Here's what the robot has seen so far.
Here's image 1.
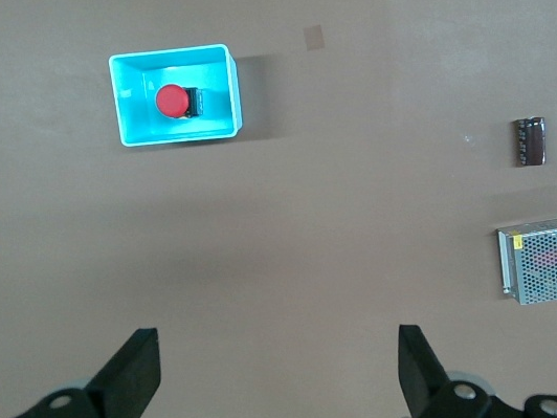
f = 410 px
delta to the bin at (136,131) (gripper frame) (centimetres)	21.0 to the left, 9.6 up, 36.7 forward
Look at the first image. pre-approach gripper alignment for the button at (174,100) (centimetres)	14.7 to the left, 13.2 up
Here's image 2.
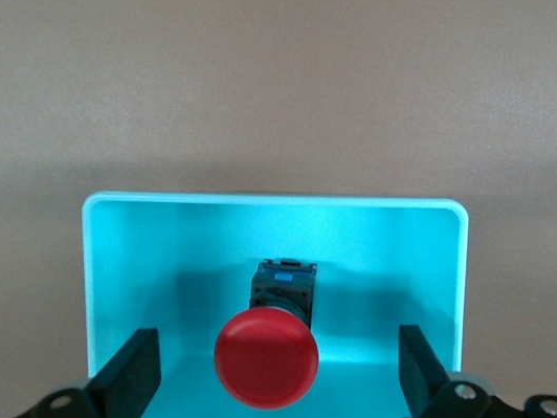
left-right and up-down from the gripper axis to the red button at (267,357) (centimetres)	0.4 to the left, 0.0 down
